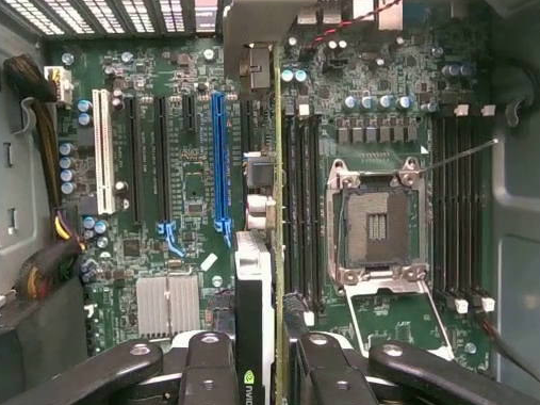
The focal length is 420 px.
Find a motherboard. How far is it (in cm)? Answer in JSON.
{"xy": [166, 150], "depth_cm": 29.7}
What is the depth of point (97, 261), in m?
0.305
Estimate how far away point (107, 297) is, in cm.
30.7
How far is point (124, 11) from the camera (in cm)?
24.6
